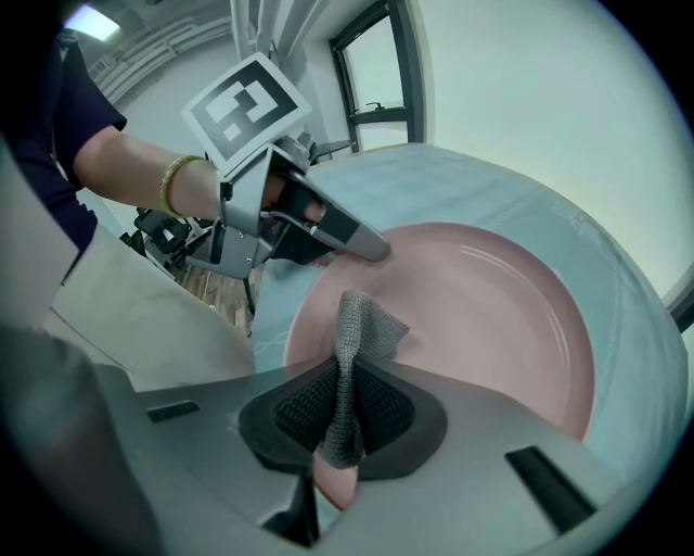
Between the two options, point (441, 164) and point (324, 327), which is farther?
point (441, 164)

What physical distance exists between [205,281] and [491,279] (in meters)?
2.313

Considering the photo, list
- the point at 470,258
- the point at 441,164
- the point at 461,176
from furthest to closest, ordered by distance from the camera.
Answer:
the point at 441,164
the point at 461,176
the point at 470,258

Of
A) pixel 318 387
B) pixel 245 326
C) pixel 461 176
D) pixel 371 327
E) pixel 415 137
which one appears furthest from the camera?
pixel 245 326

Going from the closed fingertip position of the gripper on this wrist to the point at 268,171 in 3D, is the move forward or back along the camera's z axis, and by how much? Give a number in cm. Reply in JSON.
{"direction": "back", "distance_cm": 2.4}

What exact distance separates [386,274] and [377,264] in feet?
0.045

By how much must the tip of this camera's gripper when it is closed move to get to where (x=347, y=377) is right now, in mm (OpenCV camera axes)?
(8, 12, -11)

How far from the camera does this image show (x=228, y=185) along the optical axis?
0.082m

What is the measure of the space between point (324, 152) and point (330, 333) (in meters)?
1.296

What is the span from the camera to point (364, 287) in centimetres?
15.9

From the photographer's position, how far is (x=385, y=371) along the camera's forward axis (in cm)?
7.8

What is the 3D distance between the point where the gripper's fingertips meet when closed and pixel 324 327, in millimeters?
30

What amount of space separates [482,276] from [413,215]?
13.9 cm

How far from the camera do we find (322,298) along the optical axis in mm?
138

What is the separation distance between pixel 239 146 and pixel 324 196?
0.064 m

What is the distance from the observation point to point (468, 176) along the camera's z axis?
31.1cm

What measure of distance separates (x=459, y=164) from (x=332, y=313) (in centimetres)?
55.6

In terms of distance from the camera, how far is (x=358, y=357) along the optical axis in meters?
0.100

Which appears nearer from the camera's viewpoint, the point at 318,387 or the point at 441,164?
the point at 318,387

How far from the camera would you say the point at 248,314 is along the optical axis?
1.169 meters

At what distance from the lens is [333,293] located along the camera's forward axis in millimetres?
145

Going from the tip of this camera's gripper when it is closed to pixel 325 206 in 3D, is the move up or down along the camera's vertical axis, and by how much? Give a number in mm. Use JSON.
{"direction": "up", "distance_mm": 103}

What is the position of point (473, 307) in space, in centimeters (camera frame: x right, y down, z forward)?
(11.9, 2.9, 12.9)

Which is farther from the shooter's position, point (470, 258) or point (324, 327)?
point (470, 258)

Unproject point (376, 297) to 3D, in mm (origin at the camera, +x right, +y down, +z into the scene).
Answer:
(30, 20, 157)

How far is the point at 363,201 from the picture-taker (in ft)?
0.964

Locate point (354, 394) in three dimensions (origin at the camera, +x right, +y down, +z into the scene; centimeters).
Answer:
(0.5, 7.6, 9.1)
